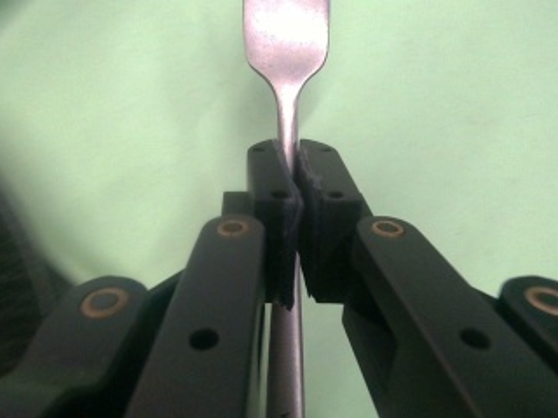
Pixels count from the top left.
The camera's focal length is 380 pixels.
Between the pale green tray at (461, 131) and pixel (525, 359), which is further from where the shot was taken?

The pale green tray at (461, 131).

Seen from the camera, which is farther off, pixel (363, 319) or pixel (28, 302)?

Pixel (28, 302).

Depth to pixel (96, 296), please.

6.2 cm.

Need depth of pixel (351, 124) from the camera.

14.8 cm.

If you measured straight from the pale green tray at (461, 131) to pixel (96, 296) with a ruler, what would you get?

15.0 cm.

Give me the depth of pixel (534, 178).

16.6 cm.

